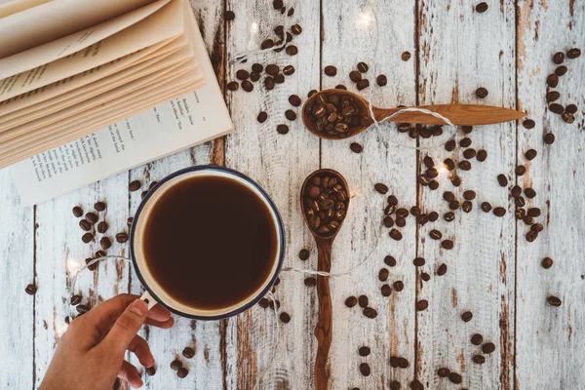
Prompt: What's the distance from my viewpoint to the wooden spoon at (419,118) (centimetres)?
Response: 39.9 cm

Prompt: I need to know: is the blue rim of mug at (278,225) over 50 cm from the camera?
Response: No

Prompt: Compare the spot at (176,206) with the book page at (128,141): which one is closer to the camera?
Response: The spot at (176,206)

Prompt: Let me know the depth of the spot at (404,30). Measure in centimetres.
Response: 41.5 cm

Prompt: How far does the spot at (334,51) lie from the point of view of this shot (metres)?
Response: 0.415 m

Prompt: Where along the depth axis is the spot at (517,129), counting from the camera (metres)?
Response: 0.417 m

